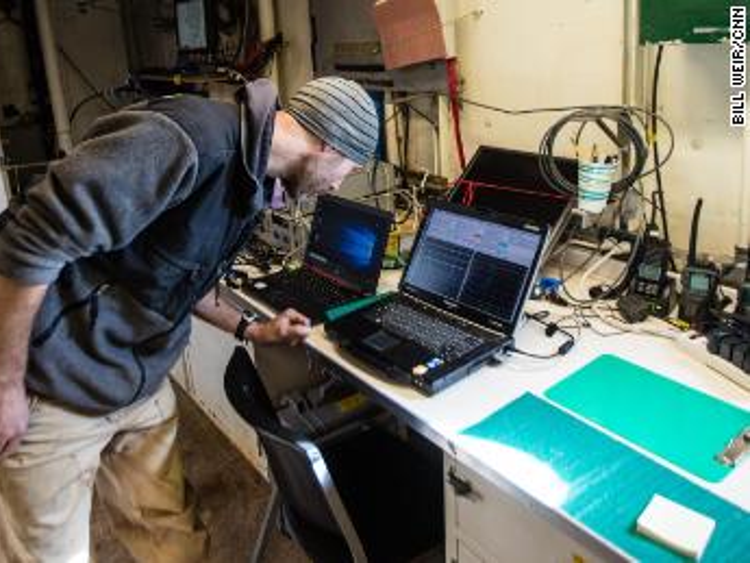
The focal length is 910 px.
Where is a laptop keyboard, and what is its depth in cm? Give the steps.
Pixel: (425, 329)
Edges: (372, 309), (477, 346)
Apparent size = sqrt((477 - 372)^2 + (346 - 309)^2) = 111 px
Real size ≈ 22.6 cm
Distance from the camera = focal length * real size / apparent size = 910 * 22.6 / 111 = 185.3 cm
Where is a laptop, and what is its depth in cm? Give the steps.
Pixel: (448, 298)
Edges: (375, 366), (531, 222)
Apparent size = sqrt((531 - 375)^2 + (366 - 222)^2) = 212 px
Real size ≈ 43.5 cm
Distance from the camera = focal length * real size / apparent size = 910 * 43.5 / 212 = 186.7 cm
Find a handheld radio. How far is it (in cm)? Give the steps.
Pixel: (698, 279)
Edges: (696, 324), (698, 198)
Apparent size = sqrt((698 - 696)^2 + (324 - 198)^2) = 126 px
Real size ≈ 24.8 cm
Distance from the camera = focal length * real size / apparent size = 910 * 24.8 / 126 = 179.1 cm
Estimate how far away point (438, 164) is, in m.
2.556
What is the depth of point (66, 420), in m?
1.685
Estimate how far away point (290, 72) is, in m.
3.015
